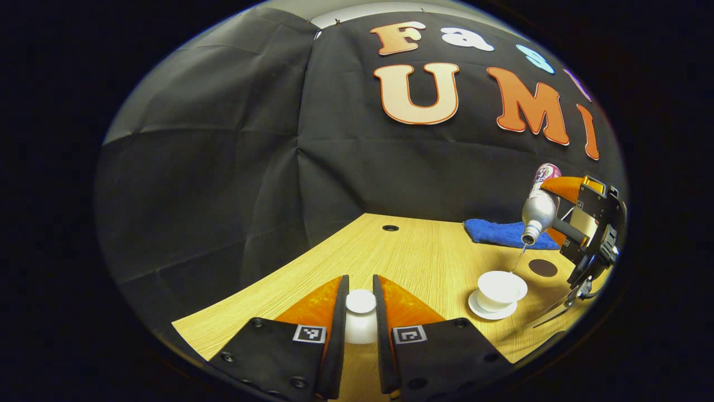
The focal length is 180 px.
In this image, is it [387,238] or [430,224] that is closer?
[387,238]

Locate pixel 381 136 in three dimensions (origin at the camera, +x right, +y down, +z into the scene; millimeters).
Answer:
(84, -286, 606)

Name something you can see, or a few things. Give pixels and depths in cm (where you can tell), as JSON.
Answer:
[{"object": "bottle", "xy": [539, 204]}, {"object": "open white teacup", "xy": [500, 290]}, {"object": "blue cloth", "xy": [505, 232], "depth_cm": 42.2}, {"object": "dark round coaster", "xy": [543, 267]}, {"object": "wooden table", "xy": [413, 257], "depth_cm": 38.5}, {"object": "white teacup lid", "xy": [360, 314]}]

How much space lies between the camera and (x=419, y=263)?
35.5 centimetres

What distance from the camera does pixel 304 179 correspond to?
2.322 ft

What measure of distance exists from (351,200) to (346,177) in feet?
0.358

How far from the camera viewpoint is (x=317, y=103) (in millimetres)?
617

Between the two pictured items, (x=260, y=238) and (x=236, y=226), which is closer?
(x=236, y=226)

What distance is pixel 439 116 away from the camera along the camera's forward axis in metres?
0.504

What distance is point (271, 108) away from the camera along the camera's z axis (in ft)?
1.596

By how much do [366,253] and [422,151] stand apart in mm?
436

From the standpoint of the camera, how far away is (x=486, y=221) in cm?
53.6

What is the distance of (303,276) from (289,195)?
1.457 ft

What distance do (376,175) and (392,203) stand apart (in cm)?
13.8

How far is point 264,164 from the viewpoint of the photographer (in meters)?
0.518

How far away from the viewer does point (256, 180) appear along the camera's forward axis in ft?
1.635

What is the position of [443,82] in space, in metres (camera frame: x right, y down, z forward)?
(0.305, -0.499, 0.440)

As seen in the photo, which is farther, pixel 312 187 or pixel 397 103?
pixel 312 187
